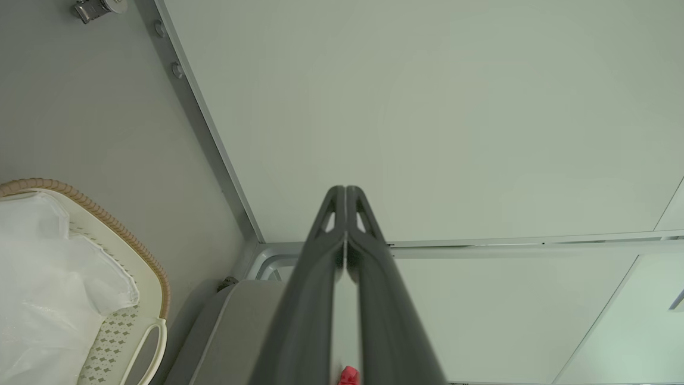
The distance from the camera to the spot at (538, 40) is 509 millimeters.
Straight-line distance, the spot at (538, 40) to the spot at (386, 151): 358 millimeters.
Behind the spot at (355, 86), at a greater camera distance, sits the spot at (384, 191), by 160 millimeters.
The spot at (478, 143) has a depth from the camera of 654 millimeters.
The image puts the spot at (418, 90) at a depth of 598 millimeters.
